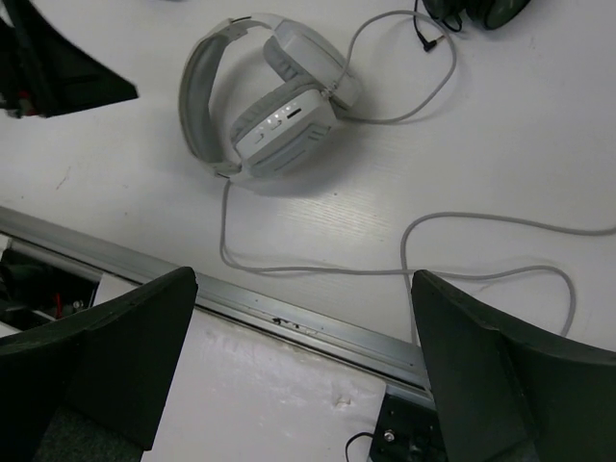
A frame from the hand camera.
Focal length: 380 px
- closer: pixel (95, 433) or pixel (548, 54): pixel (95, 433)
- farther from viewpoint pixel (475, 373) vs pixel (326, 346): pixel (326, 346)
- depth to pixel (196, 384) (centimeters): 46.0
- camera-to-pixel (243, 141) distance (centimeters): 35.3
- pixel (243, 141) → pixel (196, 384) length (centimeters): 30.4
